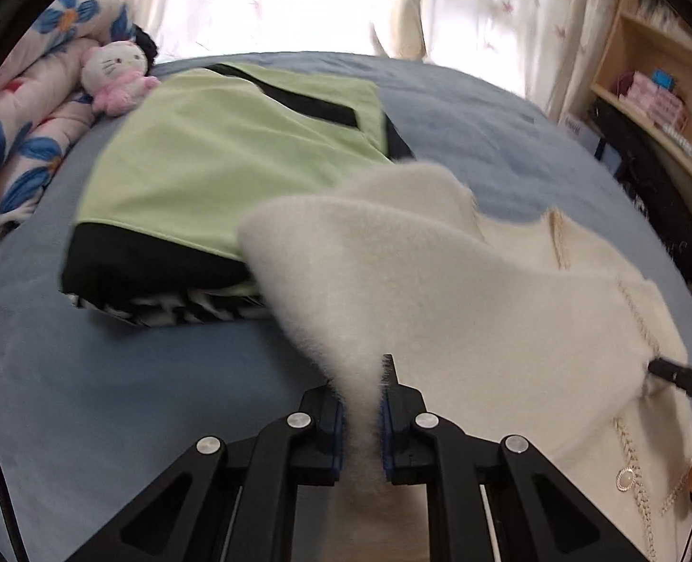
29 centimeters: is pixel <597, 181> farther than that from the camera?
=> yes
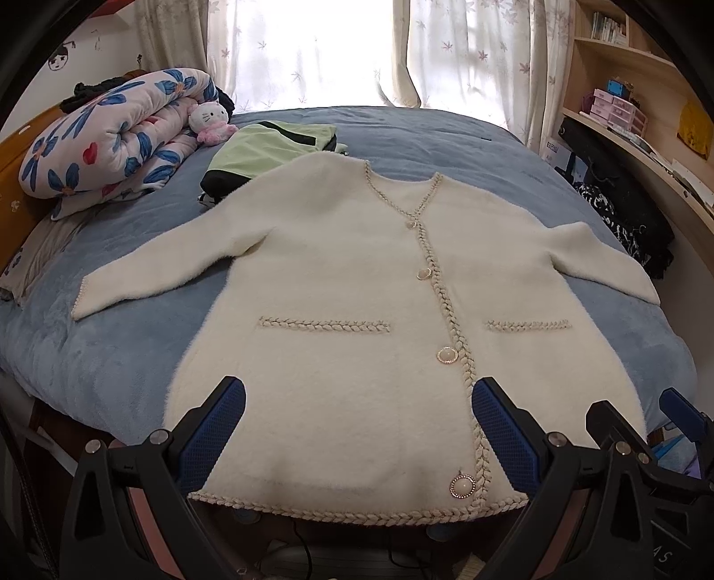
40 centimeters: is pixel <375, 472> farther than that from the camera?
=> no
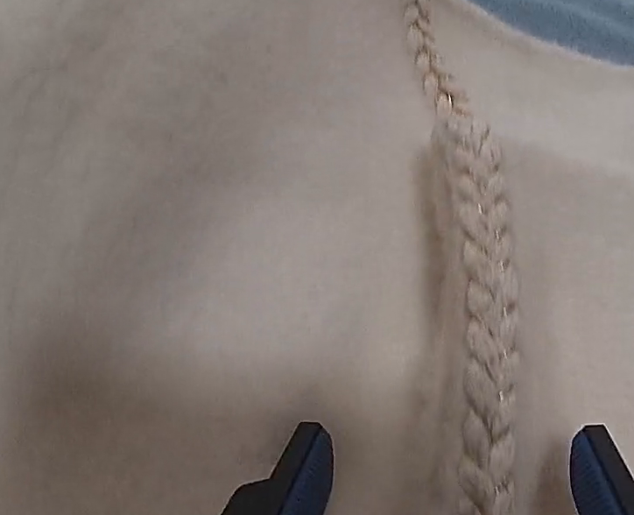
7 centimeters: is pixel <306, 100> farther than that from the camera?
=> yes
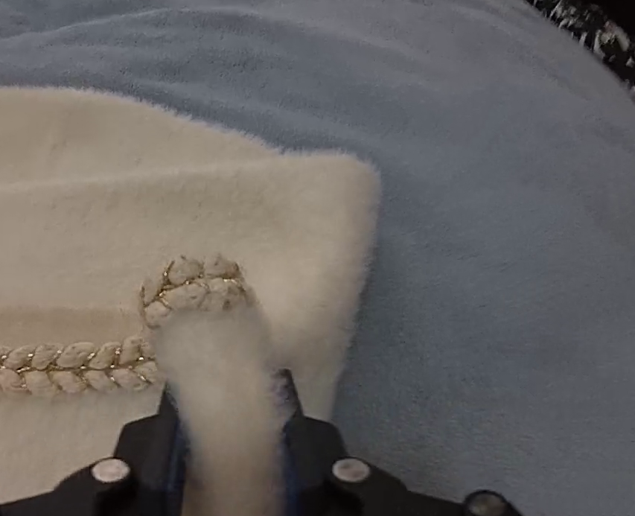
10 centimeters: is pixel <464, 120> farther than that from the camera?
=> yes
